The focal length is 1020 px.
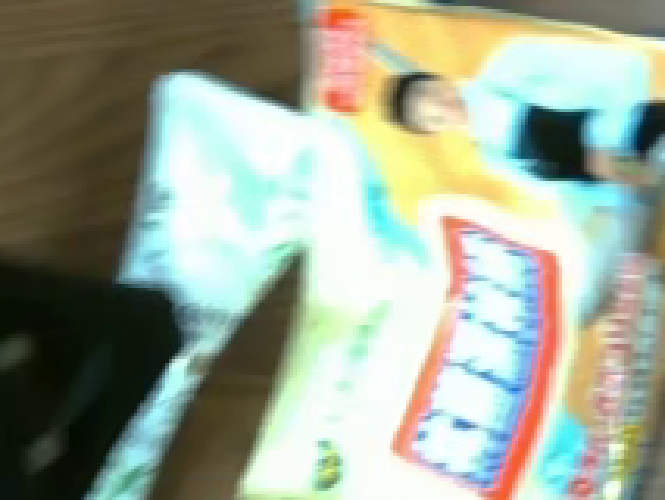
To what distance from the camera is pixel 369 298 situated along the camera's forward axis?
0.326 meters

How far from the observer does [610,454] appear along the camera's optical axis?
0.920 feet

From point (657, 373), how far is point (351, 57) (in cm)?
12.1

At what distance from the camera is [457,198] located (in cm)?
28.5

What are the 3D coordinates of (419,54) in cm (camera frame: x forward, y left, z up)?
(27.8, -2.3, 5.2)

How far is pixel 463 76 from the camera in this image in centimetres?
27.3

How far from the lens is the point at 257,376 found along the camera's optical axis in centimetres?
36.8

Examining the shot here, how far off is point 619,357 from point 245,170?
124mm

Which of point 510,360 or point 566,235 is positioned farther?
point 510,360

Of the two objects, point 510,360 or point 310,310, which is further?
point 310,310

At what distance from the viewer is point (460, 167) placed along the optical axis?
0.915 feet

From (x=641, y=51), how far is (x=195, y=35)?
16.9 centimetres

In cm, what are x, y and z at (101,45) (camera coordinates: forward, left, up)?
(39.5, 9.0, 7.9)

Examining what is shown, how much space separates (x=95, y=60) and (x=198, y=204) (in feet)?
0.374

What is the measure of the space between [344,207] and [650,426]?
0.109 m

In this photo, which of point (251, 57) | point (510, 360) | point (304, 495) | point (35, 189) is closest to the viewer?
point (510, 360)

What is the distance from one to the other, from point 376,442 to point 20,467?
0.492 ft

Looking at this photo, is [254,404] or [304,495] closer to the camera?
[304,495]

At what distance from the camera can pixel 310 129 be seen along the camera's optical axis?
0.316 m

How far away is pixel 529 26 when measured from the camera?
0.889ft

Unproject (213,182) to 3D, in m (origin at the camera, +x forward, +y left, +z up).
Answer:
(0.314, 0.037, 0.020)

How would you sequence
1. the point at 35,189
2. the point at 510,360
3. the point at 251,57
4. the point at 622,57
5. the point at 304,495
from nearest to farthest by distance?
the point at 622,57 → the point at 510,360 → the point at 304,495 → the point at 251,57 → the point at 35,189

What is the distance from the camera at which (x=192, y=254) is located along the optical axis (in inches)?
12.45
